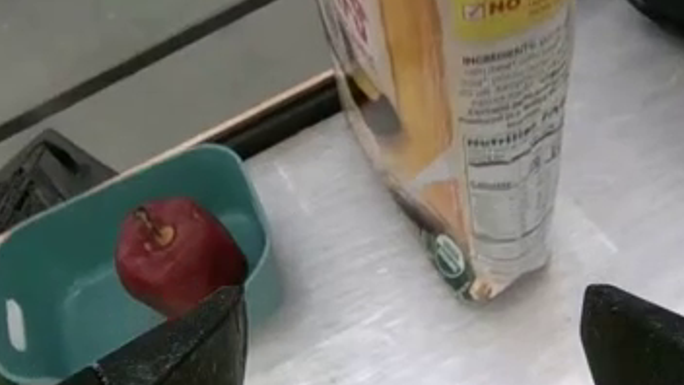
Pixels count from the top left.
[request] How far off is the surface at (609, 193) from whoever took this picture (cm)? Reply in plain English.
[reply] In camera coordinates, the surface at (609, 193) has a depth of 37.9 centimetres.
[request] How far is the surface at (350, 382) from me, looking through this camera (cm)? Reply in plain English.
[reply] Measured from the camera, the surface at (350, 382) is 34.7 centimetres away.
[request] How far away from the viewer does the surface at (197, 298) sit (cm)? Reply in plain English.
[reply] In this image, the depth of the surface at (197, 298) is roughly 32.4 centimetres.
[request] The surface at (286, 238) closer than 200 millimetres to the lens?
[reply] No
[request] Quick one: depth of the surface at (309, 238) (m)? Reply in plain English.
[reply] In camera coordinates, the surface at (309, 238) has a depth of 0.404 metres.
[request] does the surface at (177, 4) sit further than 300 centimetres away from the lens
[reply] No
